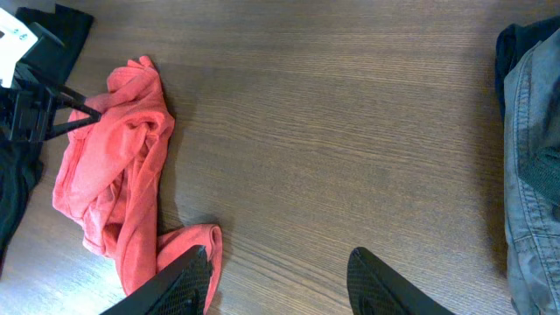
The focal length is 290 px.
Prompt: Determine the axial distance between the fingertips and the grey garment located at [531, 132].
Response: around 15.0 centimeters

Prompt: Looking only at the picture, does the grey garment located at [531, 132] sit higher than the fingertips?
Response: yes

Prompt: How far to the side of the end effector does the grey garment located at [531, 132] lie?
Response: right: 21.0 centimeters

